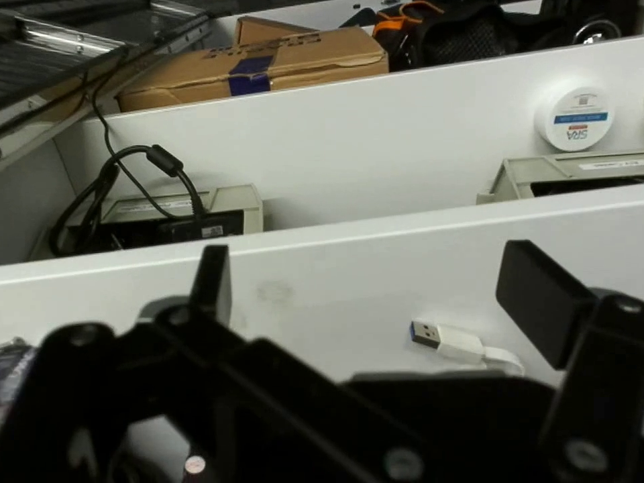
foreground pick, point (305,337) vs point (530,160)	Point (305,337)
